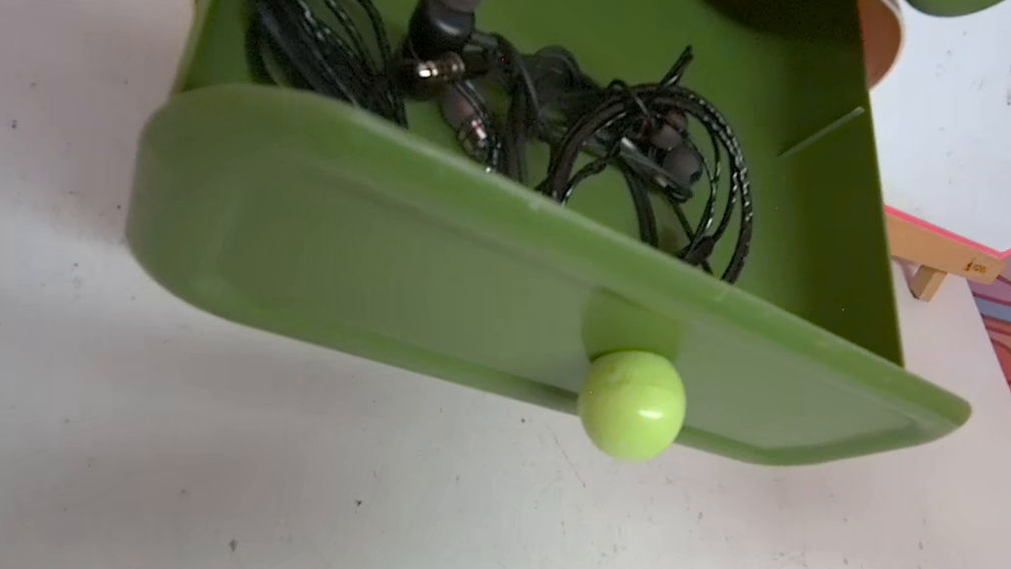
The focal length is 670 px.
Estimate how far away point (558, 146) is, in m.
0.177
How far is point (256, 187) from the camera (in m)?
0.094
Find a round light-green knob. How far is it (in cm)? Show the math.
Position in the image: (631, 406)
Endpoints: (577, 405), (685, 405)
Size in the image = 685 − 577 = 108 px
True size ≈ 2.3 cm
Depth = focal length × true size / size in the image = 670 × 2.3 / 108 = 14.3 cm
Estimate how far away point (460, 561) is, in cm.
21.6
